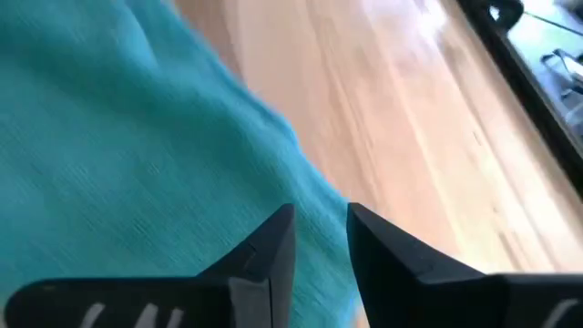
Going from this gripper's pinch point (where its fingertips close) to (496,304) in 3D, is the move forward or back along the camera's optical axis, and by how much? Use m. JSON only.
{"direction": "back", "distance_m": 0.071}

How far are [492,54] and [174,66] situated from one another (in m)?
0.39

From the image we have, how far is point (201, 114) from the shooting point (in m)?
0.16

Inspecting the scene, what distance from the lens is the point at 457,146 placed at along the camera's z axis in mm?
244

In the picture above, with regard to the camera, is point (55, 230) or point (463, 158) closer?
point (55, 230)

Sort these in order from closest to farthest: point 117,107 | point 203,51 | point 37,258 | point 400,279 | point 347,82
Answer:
point 400,279
point 37,258
point 117,107
point 203,51
point 347,82

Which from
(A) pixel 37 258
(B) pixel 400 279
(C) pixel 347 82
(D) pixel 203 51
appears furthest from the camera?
(C) pixel 347 82

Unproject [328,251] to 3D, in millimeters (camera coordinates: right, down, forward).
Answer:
(18, 44, 152)

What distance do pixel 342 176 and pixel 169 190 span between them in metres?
0.10

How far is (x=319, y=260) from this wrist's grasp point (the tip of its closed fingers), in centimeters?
4.9

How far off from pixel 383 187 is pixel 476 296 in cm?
15.2

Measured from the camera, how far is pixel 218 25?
20.2cm

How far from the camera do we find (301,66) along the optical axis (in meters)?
0.22

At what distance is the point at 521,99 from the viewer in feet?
1.11

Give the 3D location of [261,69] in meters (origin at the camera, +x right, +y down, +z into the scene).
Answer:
(-0.021, -0.064, 0.198)

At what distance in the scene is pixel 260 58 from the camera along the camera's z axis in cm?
20.2

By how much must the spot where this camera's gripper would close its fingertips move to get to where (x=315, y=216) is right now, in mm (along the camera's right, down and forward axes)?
(1, 8, 49)

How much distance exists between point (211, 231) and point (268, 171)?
0.143ft

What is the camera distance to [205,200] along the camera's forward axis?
0.14 meters

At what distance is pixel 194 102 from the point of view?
0.526ft

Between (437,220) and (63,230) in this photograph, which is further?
(437,220)

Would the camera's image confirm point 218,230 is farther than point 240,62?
No

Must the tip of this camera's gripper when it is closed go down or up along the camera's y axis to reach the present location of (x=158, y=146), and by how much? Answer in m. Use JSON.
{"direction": "up", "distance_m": 0.028}

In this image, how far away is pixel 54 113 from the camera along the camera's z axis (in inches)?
5.23

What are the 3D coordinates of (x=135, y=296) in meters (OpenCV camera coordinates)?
(-0.019, 0.016, 0.036)

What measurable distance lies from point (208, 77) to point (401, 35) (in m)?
0.22

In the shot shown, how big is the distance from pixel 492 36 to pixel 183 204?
1.431 ft
